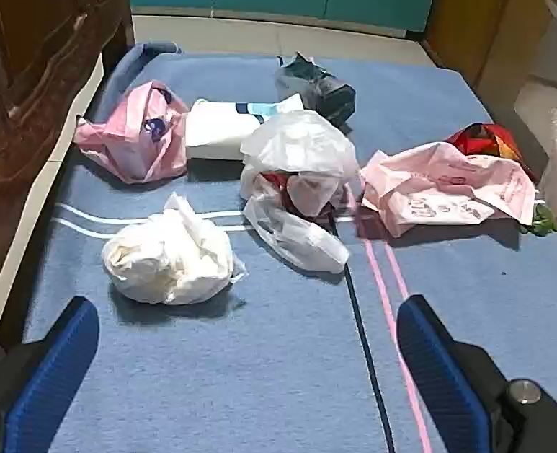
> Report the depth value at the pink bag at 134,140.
It's 10.7 in away.
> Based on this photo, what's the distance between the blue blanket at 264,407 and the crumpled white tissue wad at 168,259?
About 3.5 in.
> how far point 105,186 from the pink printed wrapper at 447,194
That's roughly 9.6 in.
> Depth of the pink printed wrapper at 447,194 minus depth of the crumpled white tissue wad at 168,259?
Roughly 3.4 in farther from the camera.
